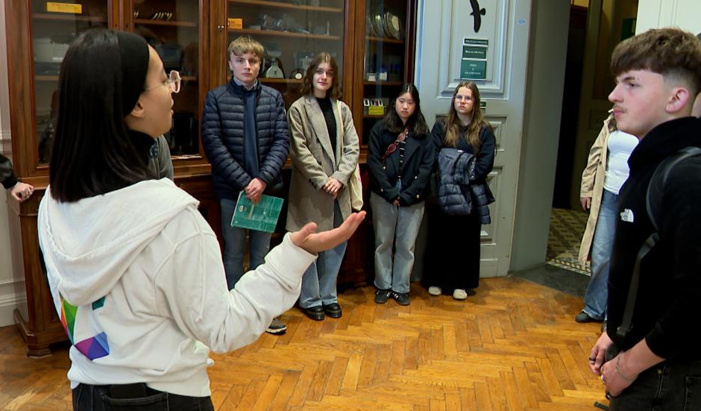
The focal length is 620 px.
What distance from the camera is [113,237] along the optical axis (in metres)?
1.04

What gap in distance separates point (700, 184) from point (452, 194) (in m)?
2.74

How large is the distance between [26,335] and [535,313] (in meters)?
2.87

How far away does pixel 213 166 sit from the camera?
133 inches

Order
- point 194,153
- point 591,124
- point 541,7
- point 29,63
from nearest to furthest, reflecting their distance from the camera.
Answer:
point 29,63
point 194,153
point 541,7
point 591,124

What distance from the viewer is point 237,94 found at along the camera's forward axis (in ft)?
11.0

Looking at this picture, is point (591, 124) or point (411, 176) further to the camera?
point (591, 124)

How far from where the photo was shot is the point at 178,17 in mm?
3562

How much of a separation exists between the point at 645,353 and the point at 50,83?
3.06 meters

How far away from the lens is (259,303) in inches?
44.3

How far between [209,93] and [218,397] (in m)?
1.59

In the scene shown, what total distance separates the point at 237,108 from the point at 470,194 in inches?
62.4

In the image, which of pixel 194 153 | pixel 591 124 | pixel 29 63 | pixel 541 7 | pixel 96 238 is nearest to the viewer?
pixel 96 238

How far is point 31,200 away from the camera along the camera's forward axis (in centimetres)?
296

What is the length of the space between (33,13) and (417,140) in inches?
88.4

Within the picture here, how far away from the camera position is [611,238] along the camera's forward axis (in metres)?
3.55

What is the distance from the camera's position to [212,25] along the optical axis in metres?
3.49

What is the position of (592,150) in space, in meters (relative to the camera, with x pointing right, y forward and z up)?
(1.46, 3.71, 0.33)

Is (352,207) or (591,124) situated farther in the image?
(591,124)

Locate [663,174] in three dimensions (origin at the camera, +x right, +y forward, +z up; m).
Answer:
(0.64, 1.24, 0.06)

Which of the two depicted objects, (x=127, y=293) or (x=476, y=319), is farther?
(x=476, y=319)

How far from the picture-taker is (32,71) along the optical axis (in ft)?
9.67

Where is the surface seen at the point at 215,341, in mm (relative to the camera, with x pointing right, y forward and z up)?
(-237, 1091, -239)
